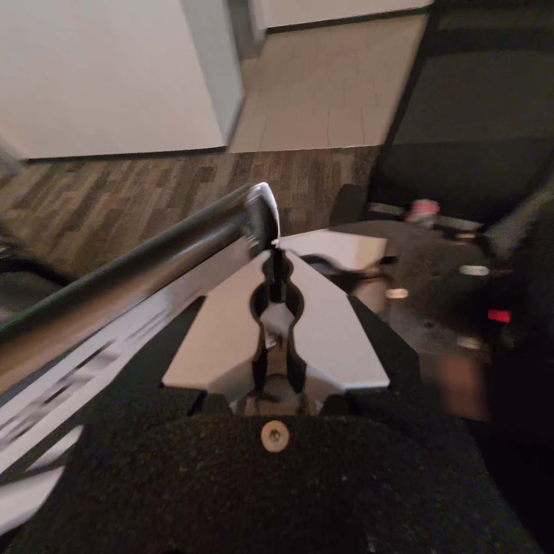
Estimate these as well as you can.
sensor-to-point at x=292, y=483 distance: 4 cm
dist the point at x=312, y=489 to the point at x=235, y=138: 272 cm
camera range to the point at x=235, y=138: 232 cm
